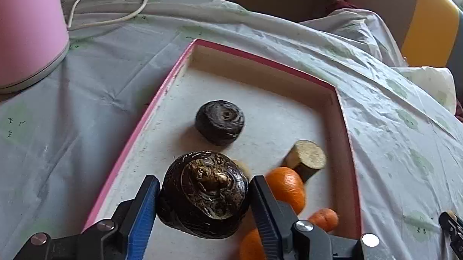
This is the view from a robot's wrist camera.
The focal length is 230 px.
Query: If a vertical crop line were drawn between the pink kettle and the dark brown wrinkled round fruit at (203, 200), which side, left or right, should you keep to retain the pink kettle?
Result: Left
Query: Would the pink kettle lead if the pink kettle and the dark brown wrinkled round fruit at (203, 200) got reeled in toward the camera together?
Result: No
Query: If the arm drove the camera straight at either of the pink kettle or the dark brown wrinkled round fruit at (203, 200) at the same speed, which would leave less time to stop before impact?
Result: The dark brown wrinkled round fruit
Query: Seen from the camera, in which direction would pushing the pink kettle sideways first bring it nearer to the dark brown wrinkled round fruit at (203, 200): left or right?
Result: Right
